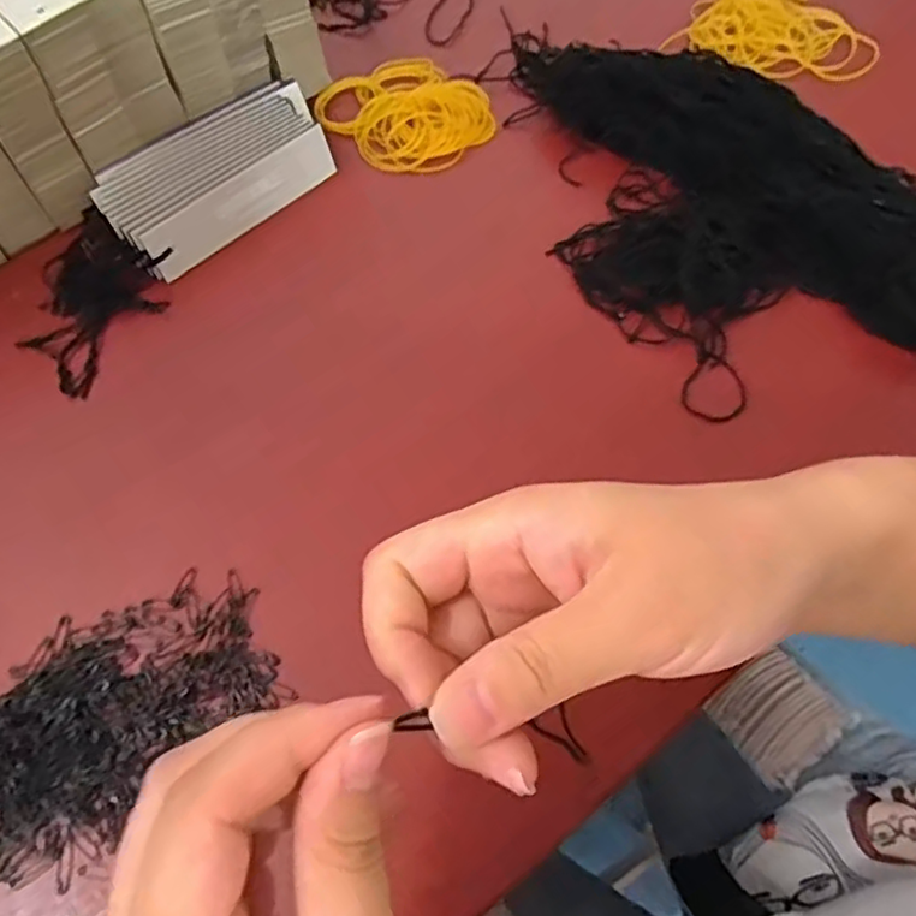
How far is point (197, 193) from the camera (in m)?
0.425
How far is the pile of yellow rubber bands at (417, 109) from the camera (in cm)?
47.8
